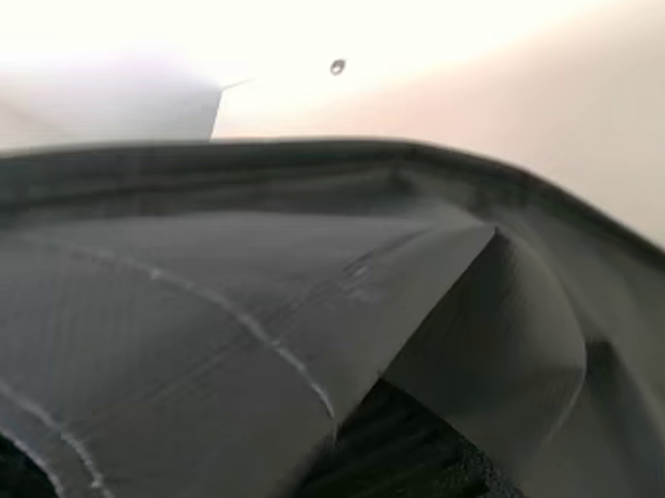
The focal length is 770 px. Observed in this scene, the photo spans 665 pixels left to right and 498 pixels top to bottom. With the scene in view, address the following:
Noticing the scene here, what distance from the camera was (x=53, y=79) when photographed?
33.06 inches

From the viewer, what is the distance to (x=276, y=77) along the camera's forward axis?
74.7 centimetres

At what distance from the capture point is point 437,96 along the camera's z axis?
23.56 inches

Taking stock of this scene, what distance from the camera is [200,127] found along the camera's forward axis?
2.931 feet

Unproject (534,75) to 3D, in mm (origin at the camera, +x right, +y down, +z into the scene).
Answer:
(137, -117, 542)

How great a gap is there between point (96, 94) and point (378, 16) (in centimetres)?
37.4

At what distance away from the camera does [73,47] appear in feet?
2.523

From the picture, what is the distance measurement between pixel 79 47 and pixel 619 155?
534 mm

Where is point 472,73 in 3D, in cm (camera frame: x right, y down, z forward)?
(10.1, -12.8, 58.2)

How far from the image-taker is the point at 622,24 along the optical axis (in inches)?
19.99

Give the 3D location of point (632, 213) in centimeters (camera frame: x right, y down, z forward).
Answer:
(17.2, -2.0, 45.7)

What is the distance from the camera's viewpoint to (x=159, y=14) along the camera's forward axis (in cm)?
68.7

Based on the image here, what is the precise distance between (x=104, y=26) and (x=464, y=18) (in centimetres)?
33.4

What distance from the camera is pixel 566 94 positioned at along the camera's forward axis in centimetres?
51.9

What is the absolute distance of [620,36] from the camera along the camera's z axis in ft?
1.660
